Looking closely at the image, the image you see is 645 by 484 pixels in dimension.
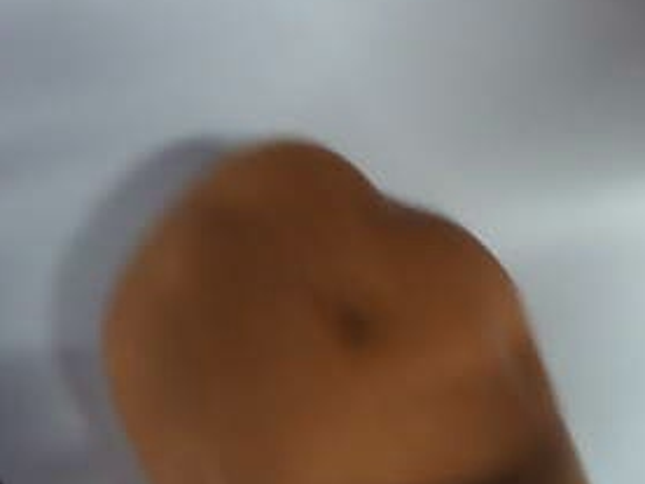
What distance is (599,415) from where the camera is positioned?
21.0 cm

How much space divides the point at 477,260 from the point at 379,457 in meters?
0.037

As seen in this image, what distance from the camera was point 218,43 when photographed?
21.4cm

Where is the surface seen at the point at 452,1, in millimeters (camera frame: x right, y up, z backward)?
(27, 50, -222)

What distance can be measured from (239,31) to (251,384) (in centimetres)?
8.4

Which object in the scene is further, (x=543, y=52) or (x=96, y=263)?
(x=543, y=52)

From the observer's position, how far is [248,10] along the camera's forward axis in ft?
0.711

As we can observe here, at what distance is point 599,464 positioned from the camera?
8.24 inches

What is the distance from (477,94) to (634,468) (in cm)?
8.3

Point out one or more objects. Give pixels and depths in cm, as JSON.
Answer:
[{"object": "potato", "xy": [344, 415], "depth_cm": 16.1}]

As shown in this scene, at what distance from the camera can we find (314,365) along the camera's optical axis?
0.532 ft

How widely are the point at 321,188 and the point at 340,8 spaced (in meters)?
0.063

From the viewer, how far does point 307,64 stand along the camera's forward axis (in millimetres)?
216

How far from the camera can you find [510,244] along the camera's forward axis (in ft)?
0.696

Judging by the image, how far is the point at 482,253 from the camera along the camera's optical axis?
0.577 ft

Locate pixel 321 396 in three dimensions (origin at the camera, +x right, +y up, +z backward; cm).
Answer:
(0.0, -2.4, -16.1)

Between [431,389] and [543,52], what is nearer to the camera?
[431,389]

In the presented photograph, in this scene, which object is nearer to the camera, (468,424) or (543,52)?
(468,424)
